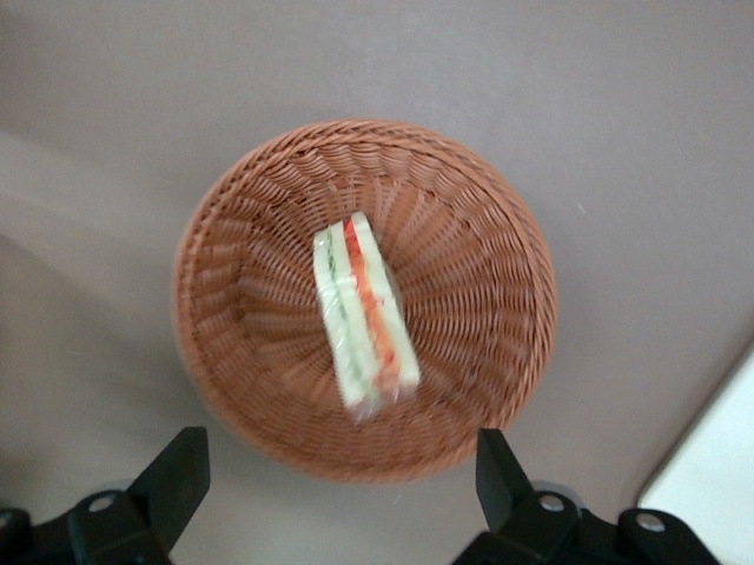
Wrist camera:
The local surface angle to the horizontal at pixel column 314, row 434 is 62°.
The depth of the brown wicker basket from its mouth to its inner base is 4 cm.
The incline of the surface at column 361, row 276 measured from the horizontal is 55°.
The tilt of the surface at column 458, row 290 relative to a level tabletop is 3°.
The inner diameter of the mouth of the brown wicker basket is 28 cm.
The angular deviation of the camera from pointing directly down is 16°.
